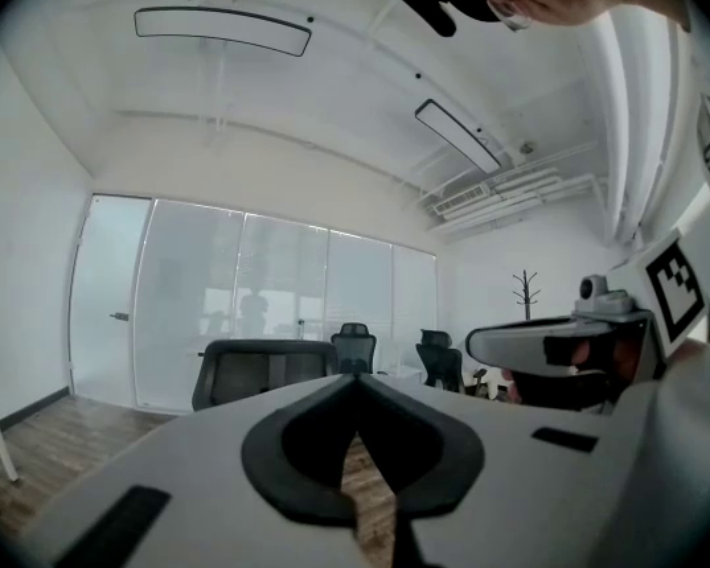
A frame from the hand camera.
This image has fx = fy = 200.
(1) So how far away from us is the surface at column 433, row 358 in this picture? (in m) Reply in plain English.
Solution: Maybe 1.90 metres.
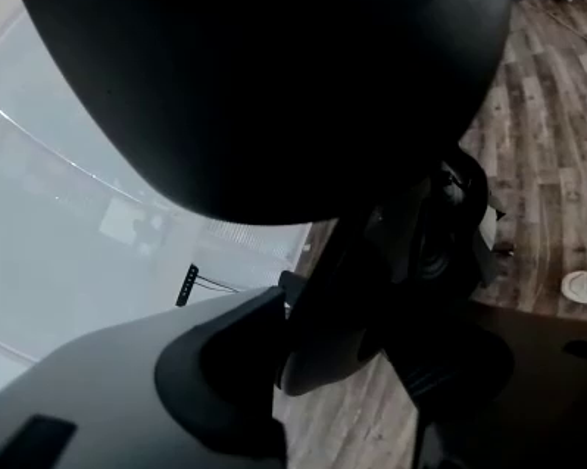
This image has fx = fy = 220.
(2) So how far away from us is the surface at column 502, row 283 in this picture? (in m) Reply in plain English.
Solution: Maybe 0.68 metres.
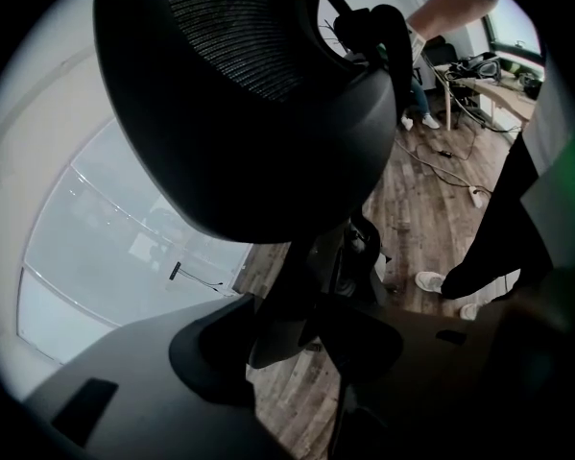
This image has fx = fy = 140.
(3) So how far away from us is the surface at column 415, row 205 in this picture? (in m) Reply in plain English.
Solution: Maybe 0.96 metres.
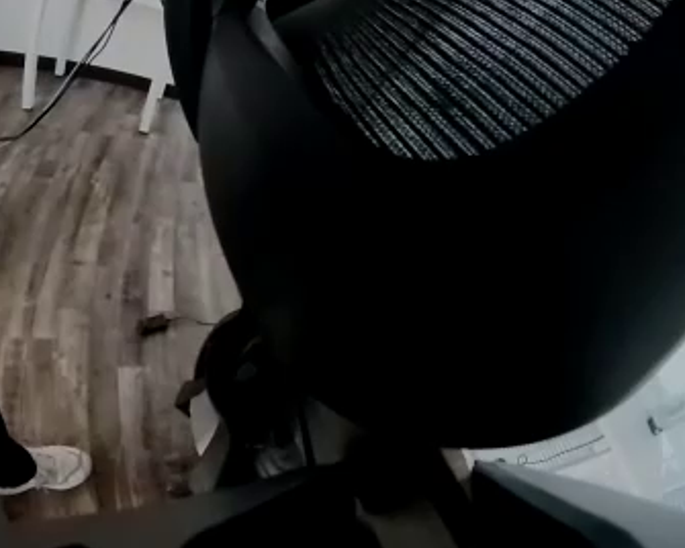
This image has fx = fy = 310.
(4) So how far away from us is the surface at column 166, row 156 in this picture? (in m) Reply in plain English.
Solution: Maybe 1.76 metres.
